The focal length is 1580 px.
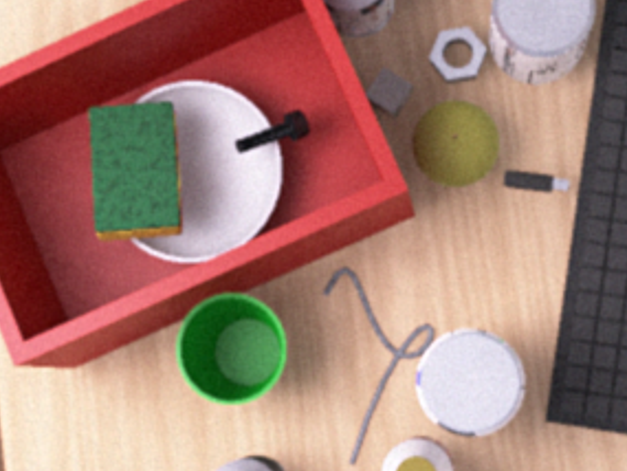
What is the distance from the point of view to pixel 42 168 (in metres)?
1.28

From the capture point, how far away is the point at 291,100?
4.157 feet

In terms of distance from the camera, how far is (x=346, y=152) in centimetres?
125.9

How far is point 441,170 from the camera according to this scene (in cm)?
120.1

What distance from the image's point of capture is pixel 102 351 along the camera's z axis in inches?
48.48

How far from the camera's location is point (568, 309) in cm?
122.0

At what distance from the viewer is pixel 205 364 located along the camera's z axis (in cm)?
121.9

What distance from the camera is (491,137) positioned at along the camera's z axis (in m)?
1.20

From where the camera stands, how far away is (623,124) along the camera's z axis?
1.23 metres

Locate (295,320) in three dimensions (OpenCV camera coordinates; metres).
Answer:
(-0.014, 0.067, 1.253)
